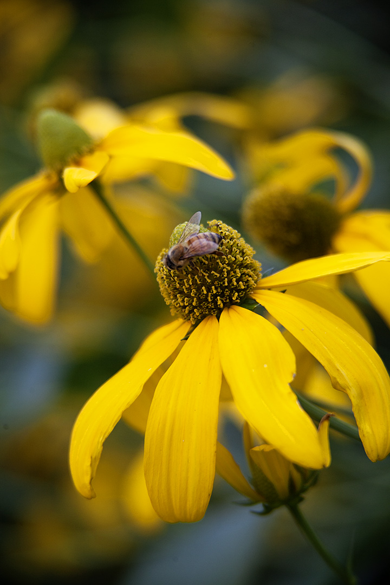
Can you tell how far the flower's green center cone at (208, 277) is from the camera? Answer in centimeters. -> 19.3cm.
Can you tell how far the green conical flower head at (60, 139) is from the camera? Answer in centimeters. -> 23.1cm.
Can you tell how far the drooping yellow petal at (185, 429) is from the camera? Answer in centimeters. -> 16.5cm.
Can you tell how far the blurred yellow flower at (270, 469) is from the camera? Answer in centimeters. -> 17.8cm.
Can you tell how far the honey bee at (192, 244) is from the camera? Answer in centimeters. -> 18.2cm.
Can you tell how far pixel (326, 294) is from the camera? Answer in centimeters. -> 19.4cm.
